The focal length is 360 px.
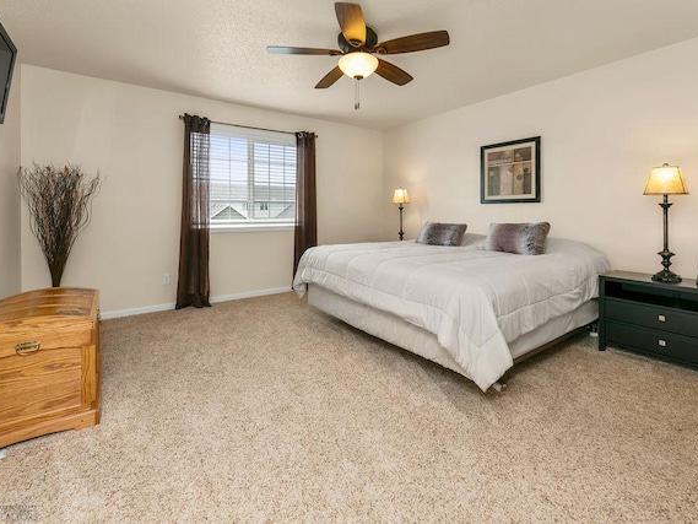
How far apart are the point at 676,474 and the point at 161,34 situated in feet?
13.0

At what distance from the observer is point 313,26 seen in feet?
8.31

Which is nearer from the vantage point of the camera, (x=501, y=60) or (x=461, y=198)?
(x=501, y=60)

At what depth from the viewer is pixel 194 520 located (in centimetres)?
125

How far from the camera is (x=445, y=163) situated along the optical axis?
4.64 metres

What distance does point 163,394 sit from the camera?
2142 millimetres

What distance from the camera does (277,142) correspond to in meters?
4.68

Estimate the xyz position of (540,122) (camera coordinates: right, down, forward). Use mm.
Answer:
(1969, -1436, 3606)

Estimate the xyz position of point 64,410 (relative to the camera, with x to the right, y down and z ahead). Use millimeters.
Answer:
(-1377, 719, 1765)

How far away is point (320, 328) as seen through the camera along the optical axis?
338 centimetres

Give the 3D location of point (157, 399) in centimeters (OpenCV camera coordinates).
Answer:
(-110, 79, 209)

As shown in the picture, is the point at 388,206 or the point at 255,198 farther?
the point at 388,206

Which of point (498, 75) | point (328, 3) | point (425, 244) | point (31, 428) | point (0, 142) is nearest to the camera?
point (31, 428)

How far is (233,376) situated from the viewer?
7.83 feet

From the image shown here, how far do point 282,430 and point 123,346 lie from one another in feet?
6.17

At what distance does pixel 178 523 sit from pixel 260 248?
3643mm

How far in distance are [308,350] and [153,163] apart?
2.73 m

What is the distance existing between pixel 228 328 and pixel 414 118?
3.63m

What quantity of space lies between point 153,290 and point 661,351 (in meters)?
4.61

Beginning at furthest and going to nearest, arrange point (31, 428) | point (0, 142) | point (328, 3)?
point (0, 142)
point (328, 3)
point (31, 428)

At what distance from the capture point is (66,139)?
11.4ft

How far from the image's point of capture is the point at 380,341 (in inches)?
119

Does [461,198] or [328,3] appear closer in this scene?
[328,3]
